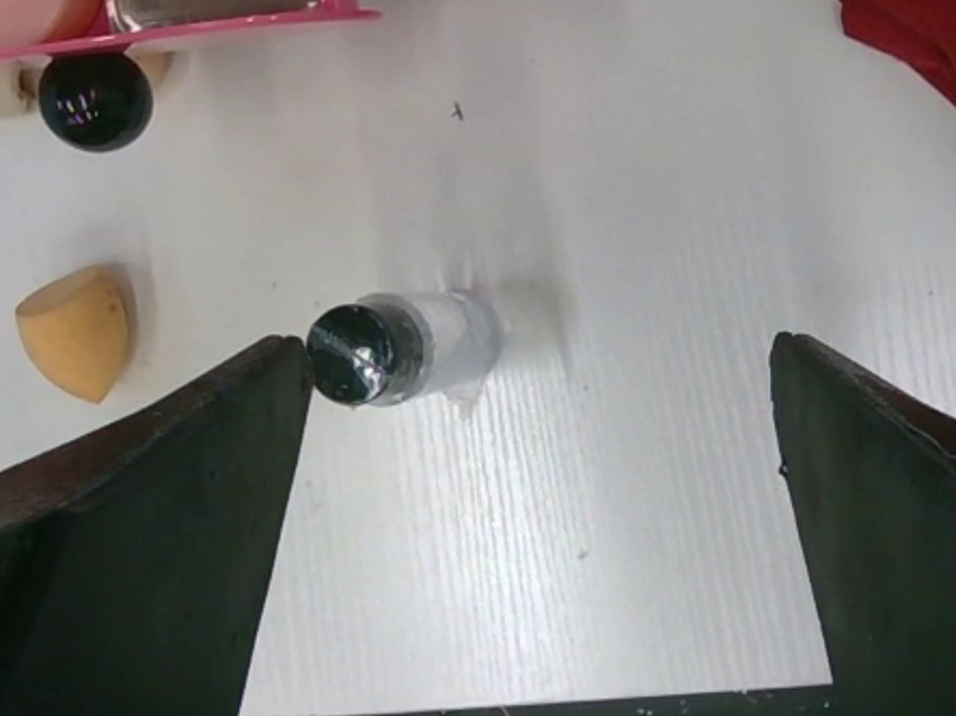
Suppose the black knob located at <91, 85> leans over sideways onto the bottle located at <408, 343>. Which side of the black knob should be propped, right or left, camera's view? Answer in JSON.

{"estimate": "right"}

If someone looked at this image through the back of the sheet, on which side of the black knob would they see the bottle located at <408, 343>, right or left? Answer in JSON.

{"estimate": "left"}

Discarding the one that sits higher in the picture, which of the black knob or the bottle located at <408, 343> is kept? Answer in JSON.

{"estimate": "the bottle"}

